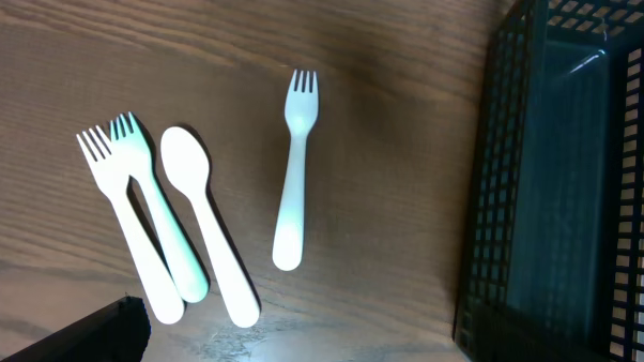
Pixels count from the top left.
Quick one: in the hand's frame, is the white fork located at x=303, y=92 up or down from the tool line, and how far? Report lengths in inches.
Move the gripper 0.9 inches up.
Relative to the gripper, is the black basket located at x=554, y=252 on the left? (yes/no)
no
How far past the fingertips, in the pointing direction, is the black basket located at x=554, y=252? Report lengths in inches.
Approx. 5.9 inches.
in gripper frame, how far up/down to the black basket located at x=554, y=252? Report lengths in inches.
The gripper should go 3.4 inches down.
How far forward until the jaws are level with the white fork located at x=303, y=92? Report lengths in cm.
Close to 21.3 centimetres.
